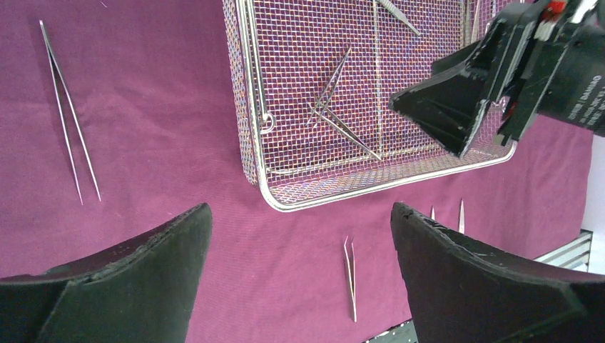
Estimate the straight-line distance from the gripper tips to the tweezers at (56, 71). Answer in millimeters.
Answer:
213 millimeters
